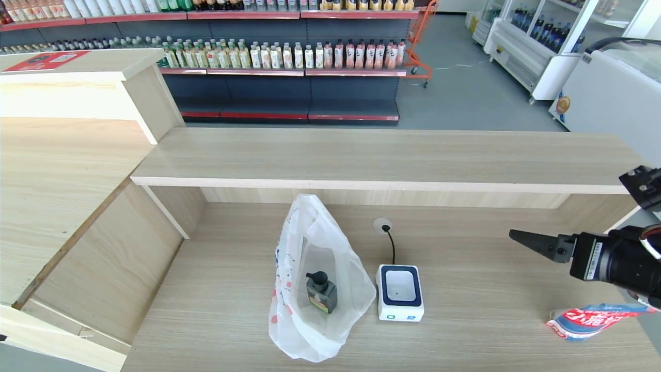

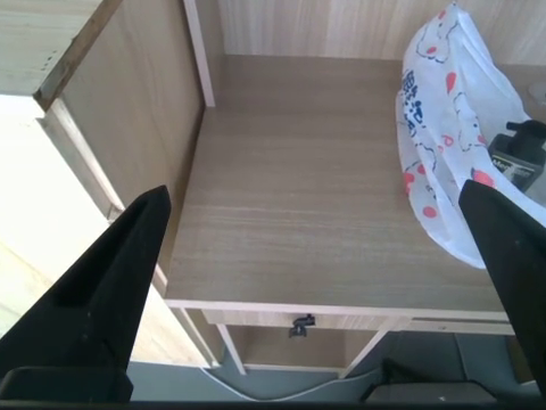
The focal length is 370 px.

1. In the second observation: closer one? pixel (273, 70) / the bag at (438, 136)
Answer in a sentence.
The bag at (438, 136) sits closer.
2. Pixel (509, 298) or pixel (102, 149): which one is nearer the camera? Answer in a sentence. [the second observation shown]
Pretty sure it's pixel (509, 298).
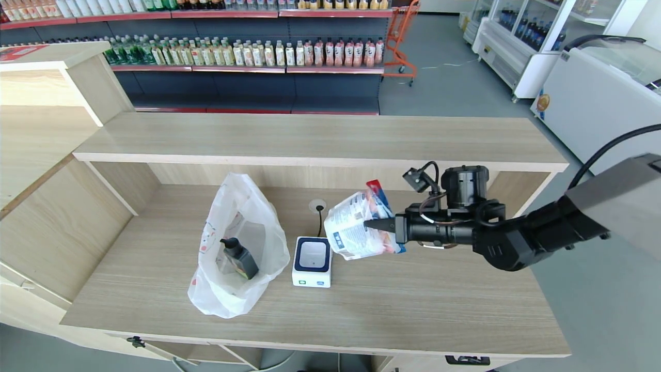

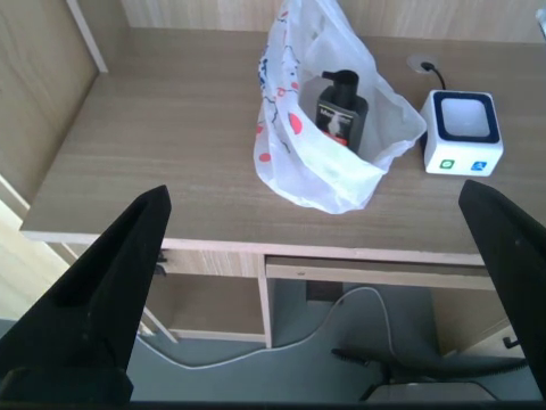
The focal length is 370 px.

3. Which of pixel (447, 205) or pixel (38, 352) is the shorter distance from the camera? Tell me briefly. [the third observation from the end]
Pixel (38, 352), I think.
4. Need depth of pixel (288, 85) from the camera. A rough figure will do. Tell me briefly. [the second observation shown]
630 mm or so.
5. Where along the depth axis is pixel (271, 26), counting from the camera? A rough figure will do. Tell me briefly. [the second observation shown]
Close to 628 mm.
